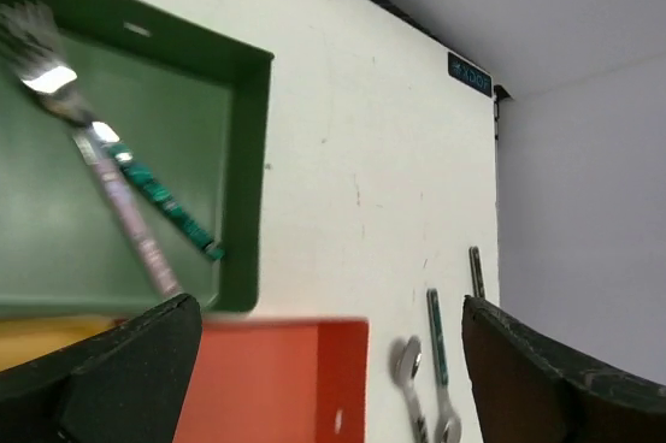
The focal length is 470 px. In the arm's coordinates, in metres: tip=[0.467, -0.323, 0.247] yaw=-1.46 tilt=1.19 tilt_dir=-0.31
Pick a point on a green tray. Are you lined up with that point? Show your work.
Green tray: pixel (182, 89)
Going straight down, the gripper lands at: (93, 309)
Gap right in the picture: about 0.053 m
Gap up in the picture: about 0.172 m
Picture right, in the arm's axes = (cos(yaw), sin(yaw)) = (cos(-1.46), sin(-1.46)) = (0.111, -0.994)
Picture up, in the arm's axes = (-sin(yaw), cos(yaw)) = (0.994, 0.111)
Move = gap right * picture right + gap up * picture up = 0.053 * (0.111, -0.994) + 0.172 * (0.994, 0.111) = (0.177, -0.034) m
New position = tip + move = (0.467, -0.323) + (0.177, -0.034) = (0.644, -0.357) m
Distance to move = sqrt(0.177^2 + (-0.034)^2) = 0.180 m
Lined up (within 0.02 m)? 0.180 >= 0.02, so no
